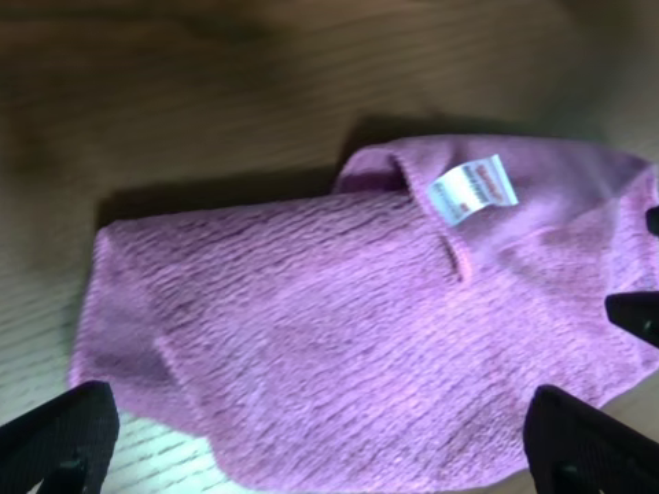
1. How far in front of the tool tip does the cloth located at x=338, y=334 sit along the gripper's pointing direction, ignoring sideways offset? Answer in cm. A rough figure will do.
roughly 7 cm
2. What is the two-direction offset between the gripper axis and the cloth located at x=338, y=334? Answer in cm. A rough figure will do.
1 cm to the right, then 4 cm down
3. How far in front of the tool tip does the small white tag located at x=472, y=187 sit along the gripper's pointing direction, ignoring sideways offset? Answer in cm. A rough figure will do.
roughly 10 cm
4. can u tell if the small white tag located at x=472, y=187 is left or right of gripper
right
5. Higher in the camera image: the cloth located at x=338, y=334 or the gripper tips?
the cloth located at x=338, y=334
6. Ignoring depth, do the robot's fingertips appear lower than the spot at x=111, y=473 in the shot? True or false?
false
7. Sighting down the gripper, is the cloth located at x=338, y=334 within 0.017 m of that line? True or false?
false
